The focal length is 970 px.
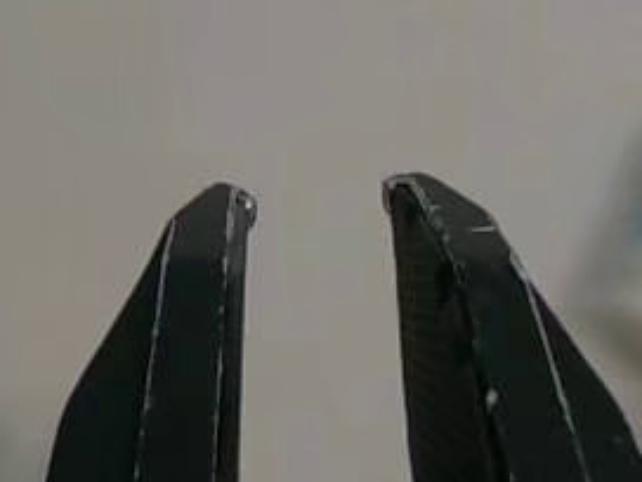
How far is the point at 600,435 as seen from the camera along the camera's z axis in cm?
7.5

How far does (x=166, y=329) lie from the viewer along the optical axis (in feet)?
0.265

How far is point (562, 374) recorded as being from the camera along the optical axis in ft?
0.259

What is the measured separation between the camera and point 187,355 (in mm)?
78

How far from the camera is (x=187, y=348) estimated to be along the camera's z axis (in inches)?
3.11

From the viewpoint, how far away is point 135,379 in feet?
0.253

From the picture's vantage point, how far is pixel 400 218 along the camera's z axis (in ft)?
0.343

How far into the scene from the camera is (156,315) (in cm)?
8.2

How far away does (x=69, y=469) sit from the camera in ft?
0.235
